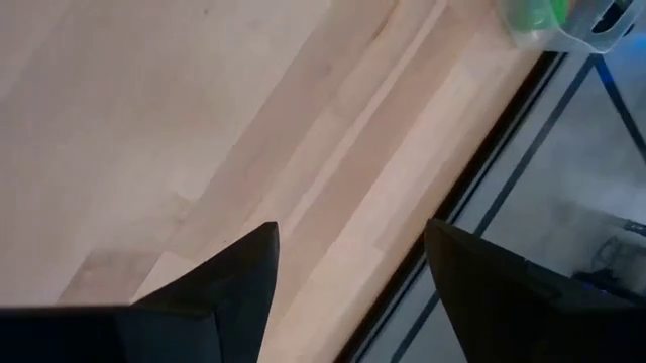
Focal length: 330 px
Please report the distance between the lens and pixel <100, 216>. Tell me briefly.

Its depth is about 9.9 in.

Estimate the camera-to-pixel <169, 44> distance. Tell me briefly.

9.5 in, roughly.

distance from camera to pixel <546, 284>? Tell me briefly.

It's roughly 2.5 in from the lens.

